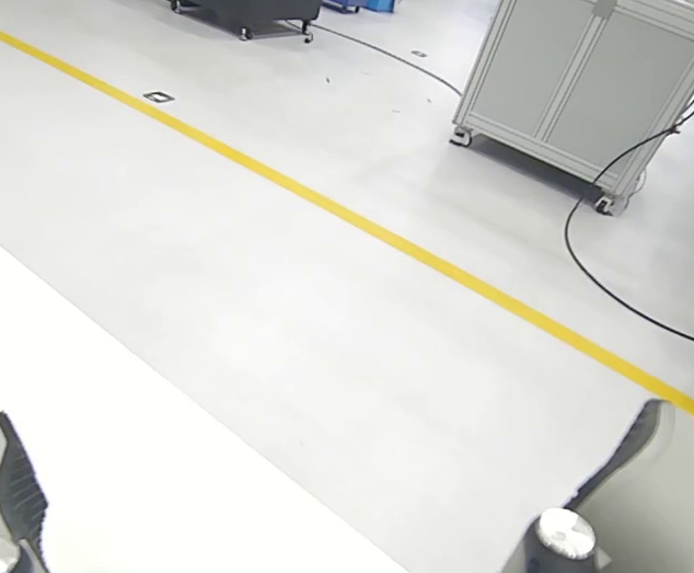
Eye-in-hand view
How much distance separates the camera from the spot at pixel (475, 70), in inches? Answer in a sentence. Seen from the camera, the spot at pixel (475, 70) lies at a depth of 112.9 in.
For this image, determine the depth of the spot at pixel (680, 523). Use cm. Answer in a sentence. The camera is separated from the spot at pixel (680, 523) by 7.7 cm.
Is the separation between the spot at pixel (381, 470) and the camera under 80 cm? nope
